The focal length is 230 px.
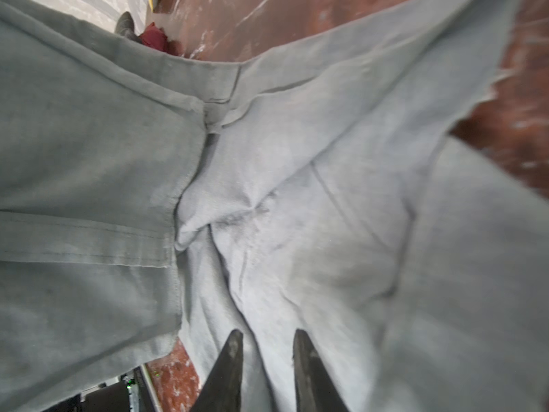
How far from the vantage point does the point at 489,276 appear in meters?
0.080

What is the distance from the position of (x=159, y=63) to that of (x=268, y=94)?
10.2 cm

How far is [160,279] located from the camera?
19.8 cm

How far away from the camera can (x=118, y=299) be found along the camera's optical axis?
17.9cm

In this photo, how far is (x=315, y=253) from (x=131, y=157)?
15.0 cm

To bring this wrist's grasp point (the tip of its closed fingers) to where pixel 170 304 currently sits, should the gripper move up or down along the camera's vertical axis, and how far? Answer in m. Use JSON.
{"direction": "down", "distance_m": 0.031}

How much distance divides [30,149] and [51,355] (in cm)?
13.1

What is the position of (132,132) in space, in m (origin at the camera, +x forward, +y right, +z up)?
(0.169, -0.107, 0.052)

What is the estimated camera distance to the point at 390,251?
10.2 cm

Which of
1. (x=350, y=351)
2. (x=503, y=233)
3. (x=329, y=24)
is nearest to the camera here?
(x=503, y=233)

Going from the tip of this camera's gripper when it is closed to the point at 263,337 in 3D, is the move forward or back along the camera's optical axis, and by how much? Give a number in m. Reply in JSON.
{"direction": "forward", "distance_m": 0.055}

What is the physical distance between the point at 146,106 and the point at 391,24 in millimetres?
163

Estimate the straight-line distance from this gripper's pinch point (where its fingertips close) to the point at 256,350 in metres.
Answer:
0.074

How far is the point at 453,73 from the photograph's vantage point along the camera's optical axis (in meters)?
0.092

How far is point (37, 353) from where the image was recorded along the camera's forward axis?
147 mm

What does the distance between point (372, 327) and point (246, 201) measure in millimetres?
95

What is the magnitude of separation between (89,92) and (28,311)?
0.467ft

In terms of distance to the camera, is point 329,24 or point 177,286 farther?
point 177,286

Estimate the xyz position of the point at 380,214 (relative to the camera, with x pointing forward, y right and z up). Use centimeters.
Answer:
(10.4, 4.6, -0.4)

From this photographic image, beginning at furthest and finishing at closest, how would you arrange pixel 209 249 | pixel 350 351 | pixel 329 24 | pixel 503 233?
pixel 209 249 → pixel 329 24 → pixel 350 351 → pixel 503 233

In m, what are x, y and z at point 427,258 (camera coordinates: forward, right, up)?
(0.094, 0.060, -0.019)

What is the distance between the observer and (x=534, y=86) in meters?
0.080

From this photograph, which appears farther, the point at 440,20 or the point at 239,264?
the point at 239,264

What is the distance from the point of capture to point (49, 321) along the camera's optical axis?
0.151 m

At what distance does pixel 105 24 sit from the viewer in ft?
1.582

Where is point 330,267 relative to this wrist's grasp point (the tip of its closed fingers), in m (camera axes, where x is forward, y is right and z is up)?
(0.024, 0.033, 0.022)

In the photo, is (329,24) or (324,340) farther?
(329,24)
